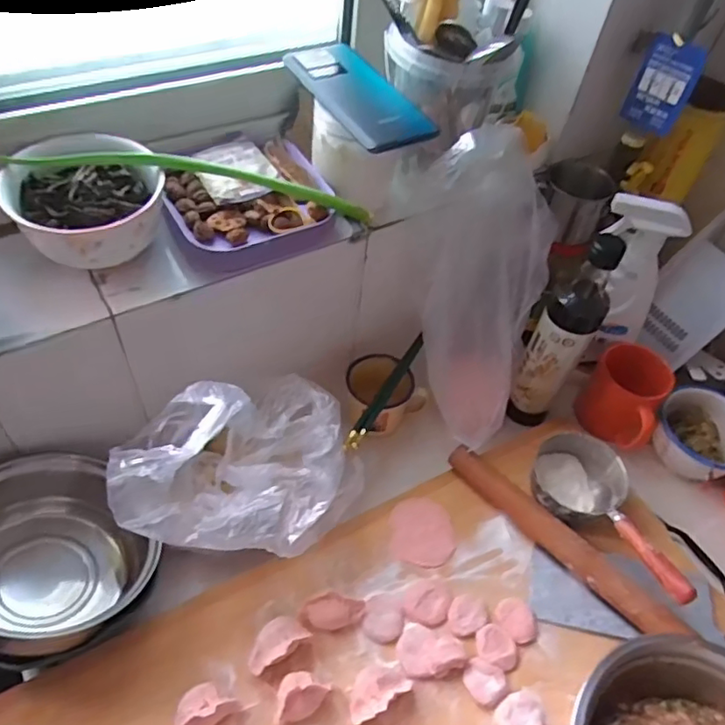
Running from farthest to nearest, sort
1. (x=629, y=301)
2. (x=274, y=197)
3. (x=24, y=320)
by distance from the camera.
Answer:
(x=629, y=301), (x=274, y=197), (x=24, y=320)

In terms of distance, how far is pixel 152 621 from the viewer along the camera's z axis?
54.2cm

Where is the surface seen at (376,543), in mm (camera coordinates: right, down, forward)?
(14, 186, 614)

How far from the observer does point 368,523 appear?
63.0 centimetres

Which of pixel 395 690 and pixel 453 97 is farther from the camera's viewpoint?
pixel 453 97

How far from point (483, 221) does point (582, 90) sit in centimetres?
19.5

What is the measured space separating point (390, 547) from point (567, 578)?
0.588ft

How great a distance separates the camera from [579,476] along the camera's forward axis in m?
0.666

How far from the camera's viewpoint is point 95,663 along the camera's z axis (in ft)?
1.711

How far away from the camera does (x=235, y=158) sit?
1.859ft

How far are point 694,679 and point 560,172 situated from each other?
528 millimetres

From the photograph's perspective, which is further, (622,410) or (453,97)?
(622,410)

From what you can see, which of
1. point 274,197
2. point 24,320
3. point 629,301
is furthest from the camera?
point 629,301

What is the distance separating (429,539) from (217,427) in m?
0.304

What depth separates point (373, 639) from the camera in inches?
21.24

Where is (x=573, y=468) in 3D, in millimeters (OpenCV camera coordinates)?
(237, 119, 669)

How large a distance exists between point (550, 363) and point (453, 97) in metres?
0.293

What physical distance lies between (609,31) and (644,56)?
4.7 cm

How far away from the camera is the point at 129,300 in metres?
0.508

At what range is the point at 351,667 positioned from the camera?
523mm

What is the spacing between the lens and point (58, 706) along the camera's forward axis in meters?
0.495

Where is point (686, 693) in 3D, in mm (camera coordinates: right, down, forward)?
(291, 298, 537)

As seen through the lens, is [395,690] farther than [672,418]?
No
